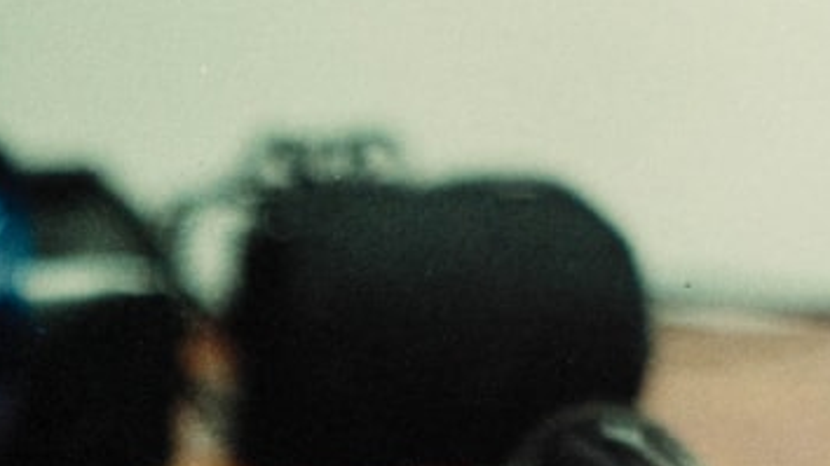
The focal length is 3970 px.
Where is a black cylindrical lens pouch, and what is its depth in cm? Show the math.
Position in the image: (423, 321)
Edge pixels: (235, 350), (638, 289)
Size in the image = sqrt((638 - 235)^2 + (350 - 289)^2) = 408 px
Actual size ≈ 10.8 cm
Depth = focal length * actual size / size in the image = 3970 * 10.8 / 408 = 105.1 cm
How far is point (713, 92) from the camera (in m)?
1.221
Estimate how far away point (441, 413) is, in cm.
105.5
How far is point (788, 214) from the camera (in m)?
1.237
